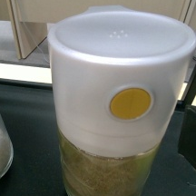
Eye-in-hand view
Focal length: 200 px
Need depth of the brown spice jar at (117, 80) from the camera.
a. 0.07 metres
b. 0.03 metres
a.
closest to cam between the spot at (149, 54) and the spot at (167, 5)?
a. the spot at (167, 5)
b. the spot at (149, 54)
b.
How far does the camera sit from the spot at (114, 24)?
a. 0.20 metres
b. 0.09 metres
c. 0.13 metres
b.
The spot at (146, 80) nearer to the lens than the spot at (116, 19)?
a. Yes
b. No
a.
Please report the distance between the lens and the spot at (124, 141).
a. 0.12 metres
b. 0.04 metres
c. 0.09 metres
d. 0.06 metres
c.
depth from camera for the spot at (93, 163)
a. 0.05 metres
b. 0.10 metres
b.
